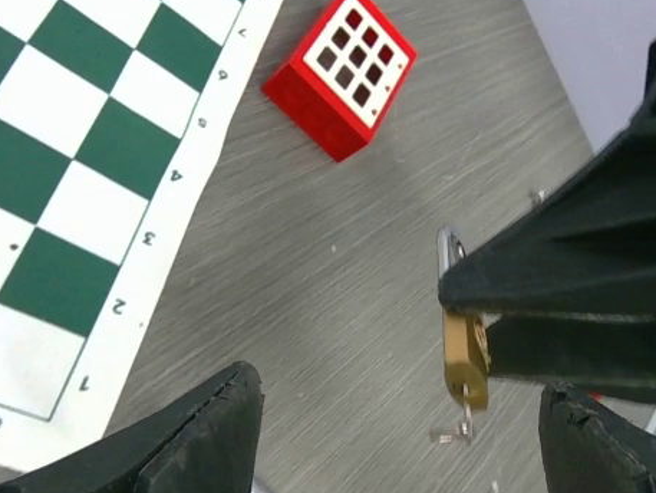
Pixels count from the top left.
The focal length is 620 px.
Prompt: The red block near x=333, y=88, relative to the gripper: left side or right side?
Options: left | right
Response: left

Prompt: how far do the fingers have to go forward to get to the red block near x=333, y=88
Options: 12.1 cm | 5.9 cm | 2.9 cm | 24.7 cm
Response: 24.7 cm

